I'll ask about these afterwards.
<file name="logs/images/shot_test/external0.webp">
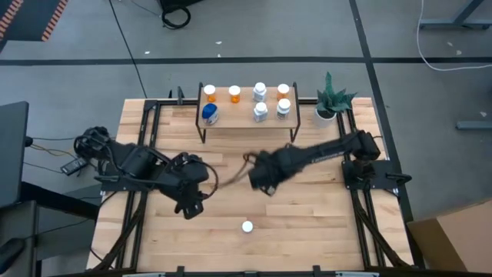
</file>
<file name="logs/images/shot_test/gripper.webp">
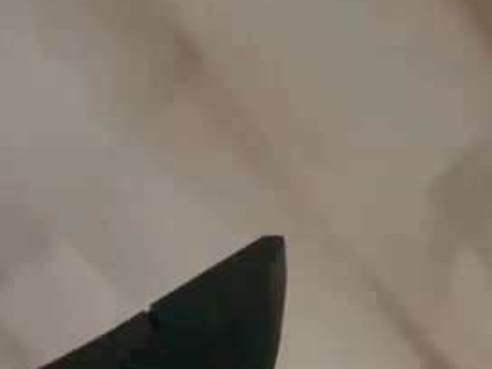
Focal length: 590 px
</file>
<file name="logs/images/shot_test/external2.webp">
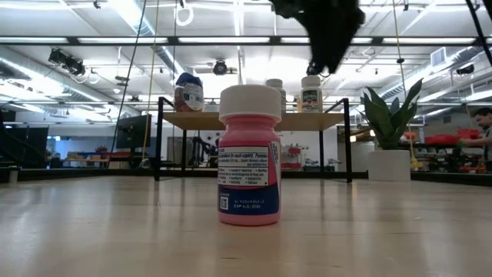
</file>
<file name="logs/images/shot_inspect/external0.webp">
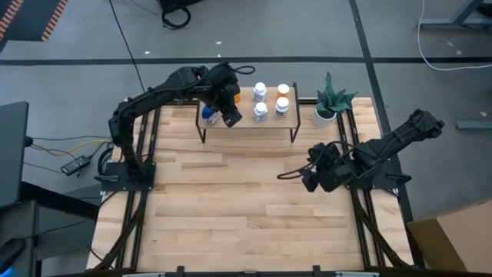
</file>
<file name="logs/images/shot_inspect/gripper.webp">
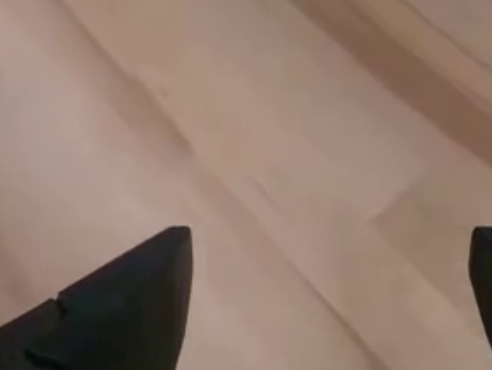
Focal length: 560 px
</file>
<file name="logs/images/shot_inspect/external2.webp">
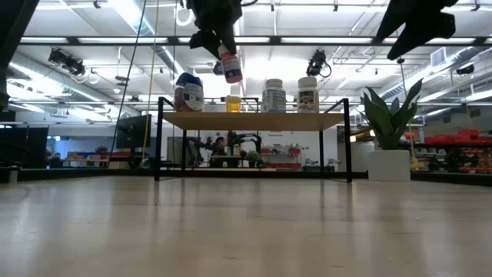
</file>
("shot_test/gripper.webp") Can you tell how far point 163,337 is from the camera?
Point 163,337 has a depth from the camera of 7.1 centimetres.
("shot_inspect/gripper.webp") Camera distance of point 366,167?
Along the camera's viewing axis, point 366,167 is 32.5 centimetres out.
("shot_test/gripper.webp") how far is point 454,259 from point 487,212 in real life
Straight-line distance, point 487,212 to point 454,259: 3.0 centimetres.
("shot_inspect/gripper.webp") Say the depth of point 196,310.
The distance between the lens and point 196,310 is 32.2 centimetres.
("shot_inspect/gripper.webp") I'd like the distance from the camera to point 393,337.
The depth of point 393,337 is 29.5 centimetres.
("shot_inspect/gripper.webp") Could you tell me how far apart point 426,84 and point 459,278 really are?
The actual distance between point 426,84 and point 459,278 is close to 11.6 centimetres.
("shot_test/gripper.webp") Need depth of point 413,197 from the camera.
The range from the camera to point 413,197 is 28.4 centimetres.
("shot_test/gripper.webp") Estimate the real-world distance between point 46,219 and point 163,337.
Point 163,337 lies at a distance from point 46,219 of about 21.6 centimetres.
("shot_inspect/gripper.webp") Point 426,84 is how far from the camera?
The camera sees point 426,84 at a depth of 33.1 centimetres.
